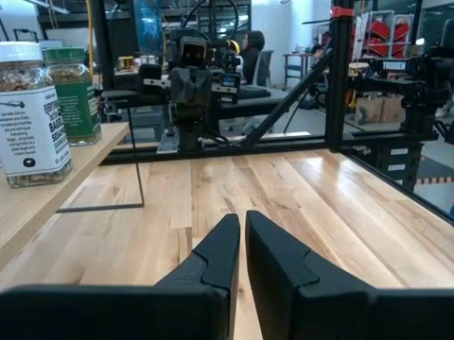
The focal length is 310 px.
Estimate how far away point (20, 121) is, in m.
0.229
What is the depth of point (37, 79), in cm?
22.3
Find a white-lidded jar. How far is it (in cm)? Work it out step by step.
Pixel: (18, 94)
Edge pixels: (5, 43), (39, 184)
Size in the image = sqrt((39 - 5)^2 + (184 - 43)^2) = 145 px
True size: about 10.9 cm
Depth = focal length * true size / size in the image = 310 * 10.9 / 145 = 23.3 cm
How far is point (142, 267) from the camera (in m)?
0.397
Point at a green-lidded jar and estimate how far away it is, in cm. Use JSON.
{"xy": [68, 71], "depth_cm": 35.2}
